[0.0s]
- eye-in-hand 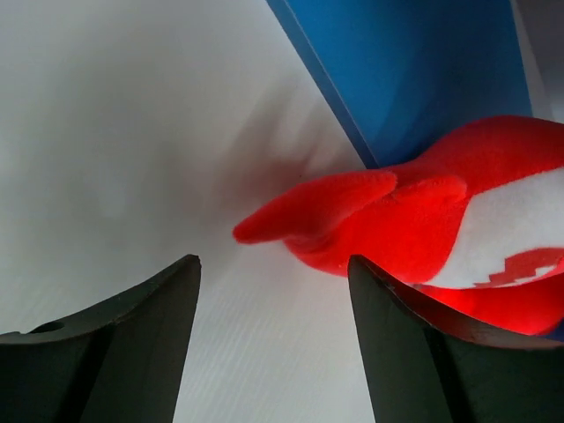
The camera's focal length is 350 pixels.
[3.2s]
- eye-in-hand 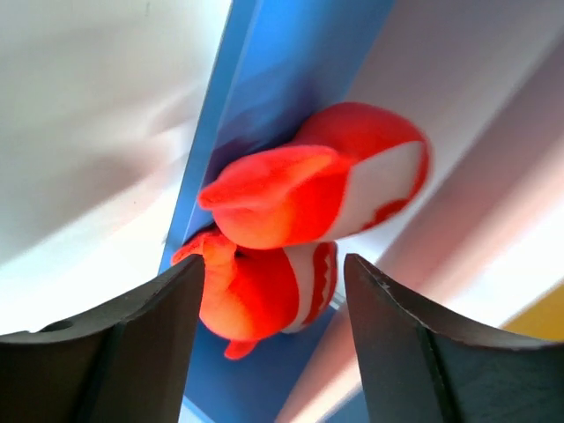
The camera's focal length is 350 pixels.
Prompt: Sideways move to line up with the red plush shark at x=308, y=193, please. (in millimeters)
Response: The arm's lateral step to align the jaws with the red plush shark at x=308, y=193 is 19 millimeters to the right.

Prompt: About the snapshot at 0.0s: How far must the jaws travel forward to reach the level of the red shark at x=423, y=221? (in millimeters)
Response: The gripper's remaining advance to be level with the red shark at x=423, y=221 is 25 millimeters.

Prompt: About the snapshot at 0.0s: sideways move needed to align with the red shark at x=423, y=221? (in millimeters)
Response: I need to move sideways to line up with the red shark at x=423, y=221, and the move is 73 millimeters to the right.

